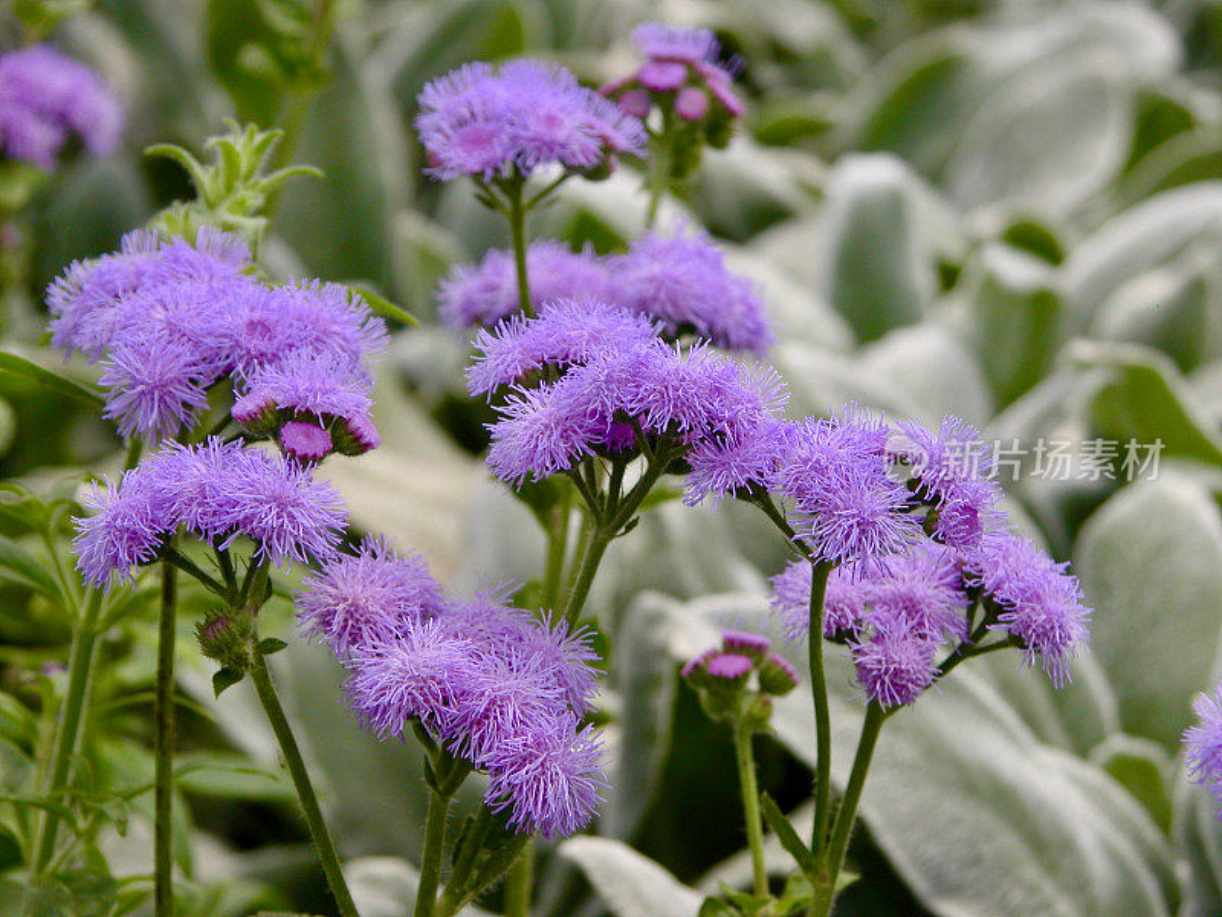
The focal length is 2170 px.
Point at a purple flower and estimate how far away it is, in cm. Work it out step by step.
Position in the image: (206, 508)
Endpoints: (78, 520), (338, 495)
Size in the image = sqrt((338 - 78)**2 + (520 - 495)**2) = 261 px
Physical size ~ 4.3 cm
Distance = focal length * physical size / size in the image = 2170 * 4.3 / 261 = 35.8 cm
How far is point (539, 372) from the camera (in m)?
0.384
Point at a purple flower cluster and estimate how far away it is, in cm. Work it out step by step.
Position in the image: (216, 341)
Endpoints: (48, 292), (368, 387)
Size in the image = sqrt((368 - 48)**2 + (387 - 292)**2) = 334 px
Physical size ~ 6.0 cm
Distance = focal length * physical size / size in the image = 2170 * 6.0 / 334 = 39.0 cm
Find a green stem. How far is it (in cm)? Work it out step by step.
Position in the image: (69, 725)
Endpoints: (29, 902), (96, 590)
Size in the image = sqrt((96 - 29)**2 + (902 - 590)**2) = 319 px
Physical size ~ 6.5 cm
Distance = focal length * physical size / size in the image = 2170 * 6.5 / 319 = 44.2 cm
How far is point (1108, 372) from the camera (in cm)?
66.3
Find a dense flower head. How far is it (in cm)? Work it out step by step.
Position in the image: (622, 405)
Endpoints: (494, 436), (766, 378)
Size in the image = sqrt((766 - 494)**2 + (436 - 378)**2) = 278 px
Physical size ~ 4.7 cm
Distance = focal length * physical size / size in the image = 2170 * 4.7 / 278 = 36.7 cm
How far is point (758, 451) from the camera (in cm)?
36.4
